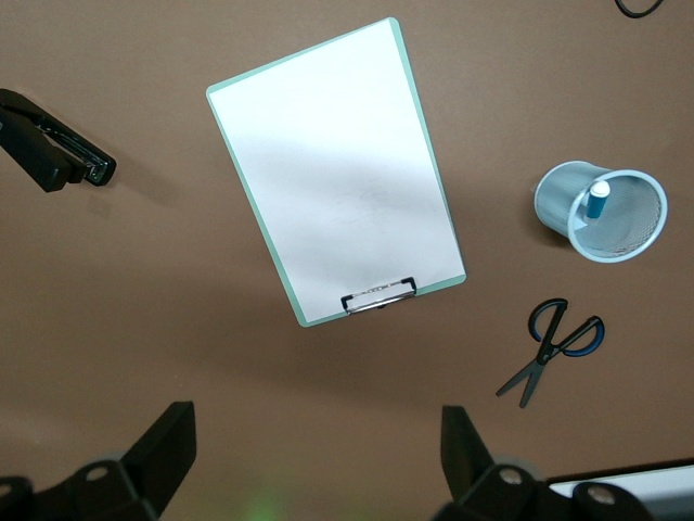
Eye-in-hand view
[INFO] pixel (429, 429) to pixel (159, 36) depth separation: 6 in
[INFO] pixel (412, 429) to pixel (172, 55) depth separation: 5 in
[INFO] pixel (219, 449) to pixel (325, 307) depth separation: 3 in
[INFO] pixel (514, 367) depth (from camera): 22 in
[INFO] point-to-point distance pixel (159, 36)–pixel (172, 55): 1 in
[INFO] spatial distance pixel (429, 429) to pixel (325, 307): 9 in
